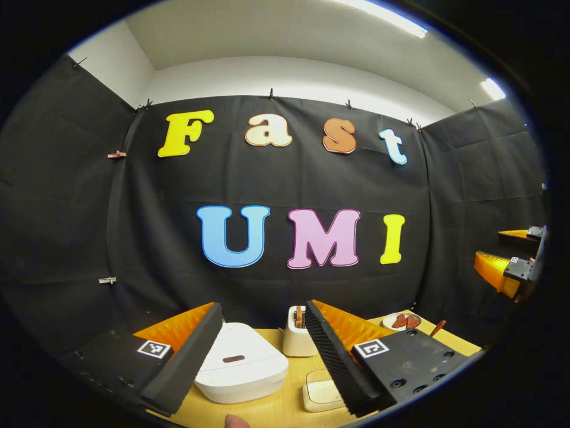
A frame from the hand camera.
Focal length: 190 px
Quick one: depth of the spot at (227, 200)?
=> approximately 80.4 cm
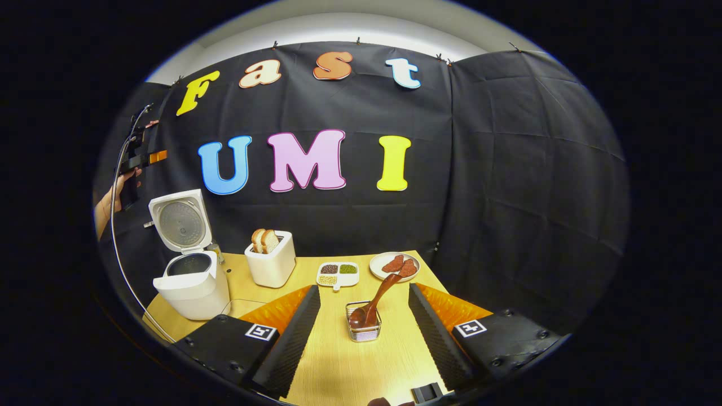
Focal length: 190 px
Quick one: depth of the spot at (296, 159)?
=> approximately 76.9 cm
